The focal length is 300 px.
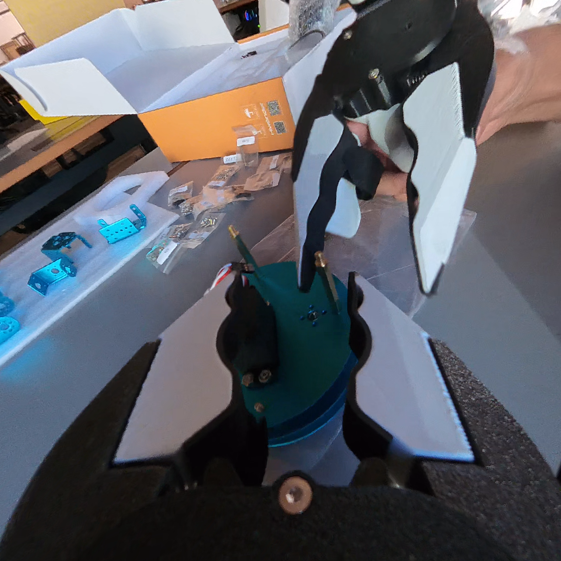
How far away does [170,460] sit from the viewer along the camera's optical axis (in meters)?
0.060

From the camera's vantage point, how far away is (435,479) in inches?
2.09

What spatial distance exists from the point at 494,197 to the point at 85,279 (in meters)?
0.456

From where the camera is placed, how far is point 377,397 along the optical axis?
7.0cm

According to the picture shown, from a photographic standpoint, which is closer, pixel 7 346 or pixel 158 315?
pixel 158 315

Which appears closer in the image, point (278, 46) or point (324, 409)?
point (324, 409)

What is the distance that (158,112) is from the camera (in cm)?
50.3

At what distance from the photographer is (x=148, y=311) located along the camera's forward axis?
1.022ft

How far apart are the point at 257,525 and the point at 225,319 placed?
64 millimetres

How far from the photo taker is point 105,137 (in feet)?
4.084

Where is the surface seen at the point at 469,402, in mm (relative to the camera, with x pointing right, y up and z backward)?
(46, -30, -67)

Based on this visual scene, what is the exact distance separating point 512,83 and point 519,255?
4.58 inches

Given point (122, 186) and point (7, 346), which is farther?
point (122, 186)

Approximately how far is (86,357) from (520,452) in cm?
34.0

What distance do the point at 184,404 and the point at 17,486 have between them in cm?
26.3

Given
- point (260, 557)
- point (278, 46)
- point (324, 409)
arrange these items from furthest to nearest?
1. point (278, 46)
2. point (324, 409)
3. point (260, 557)

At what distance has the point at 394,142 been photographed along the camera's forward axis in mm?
183

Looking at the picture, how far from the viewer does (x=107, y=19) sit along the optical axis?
0.756m

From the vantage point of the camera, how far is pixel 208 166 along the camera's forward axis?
513mm

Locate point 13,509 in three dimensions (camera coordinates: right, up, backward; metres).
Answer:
(-0.190, -0.165, -0.212)

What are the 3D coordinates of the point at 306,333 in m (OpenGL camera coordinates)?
(0.016, -0.032, -0.170)

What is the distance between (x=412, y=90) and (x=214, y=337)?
0.483 ft

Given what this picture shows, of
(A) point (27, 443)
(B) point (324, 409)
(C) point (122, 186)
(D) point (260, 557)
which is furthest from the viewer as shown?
(C) point (122, 186)
